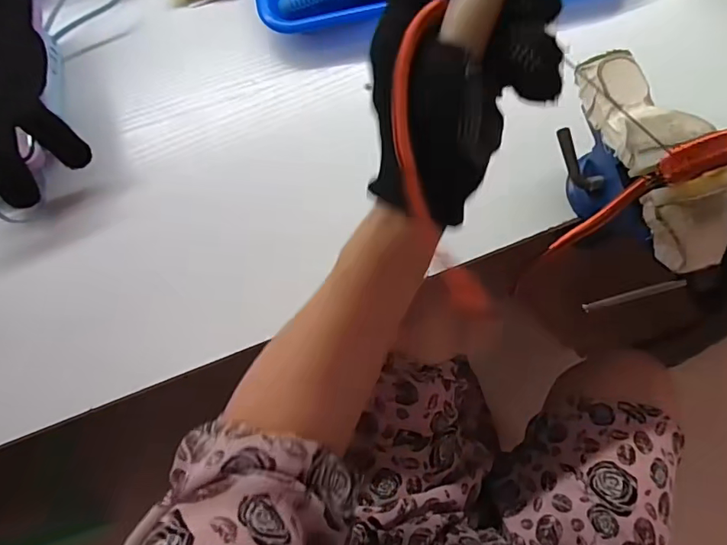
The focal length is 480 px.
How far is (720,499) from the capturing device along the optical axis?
1.050 m

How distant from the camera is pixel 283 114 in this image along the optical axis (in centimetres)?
63.0

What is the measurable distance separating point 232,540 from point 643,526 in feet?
1.423

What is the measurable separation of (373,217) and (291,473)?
0.471 ft

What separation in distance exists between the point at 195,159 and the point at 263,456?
0.388 metres

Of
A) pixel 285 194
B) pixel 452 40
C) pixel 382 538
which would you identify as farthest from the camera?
pixel 285 194

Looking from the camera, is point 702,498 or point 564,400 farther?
point 702,498

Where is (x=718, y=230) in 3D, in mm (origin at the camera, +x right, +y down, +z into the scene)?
(205, -25, 271)

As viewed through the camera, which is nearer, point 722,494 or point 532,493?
point 532,493

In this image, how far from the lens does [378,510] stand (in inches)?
17.51

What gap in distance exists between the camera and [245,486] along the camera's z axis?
0.248 metres

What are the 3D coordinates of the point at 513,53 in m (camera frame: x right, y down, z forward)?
(0.068, -0.100, 0.209)

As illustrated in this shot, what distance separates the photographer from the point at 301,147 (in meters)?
0.672

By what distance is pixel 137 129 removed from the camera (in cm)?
45.6

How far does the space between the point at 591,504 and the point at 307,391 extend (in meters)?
0.364

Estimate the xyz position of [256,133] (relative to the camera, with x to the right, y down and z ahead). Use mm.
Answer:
(-137, -181, 611)

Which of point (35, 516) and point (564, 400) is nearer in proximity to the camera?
point (564, 400)

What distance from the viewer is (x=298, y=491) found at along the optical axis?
262 millimetres

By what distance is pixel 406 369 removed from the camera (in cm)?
45.8

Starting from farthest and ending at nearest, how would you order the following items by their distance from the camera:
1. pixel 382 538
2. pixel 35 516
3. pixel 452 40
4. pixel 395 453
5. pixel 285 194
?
pixel 35 516, pixel 285 194, pixel 395 453, pixel 382 538, pixel 452 40

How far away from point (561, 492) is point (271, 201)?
19.22 inches

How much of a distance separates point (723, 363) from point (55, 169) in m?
1.268

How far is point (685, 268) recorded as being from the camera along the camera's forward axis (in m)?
0.281
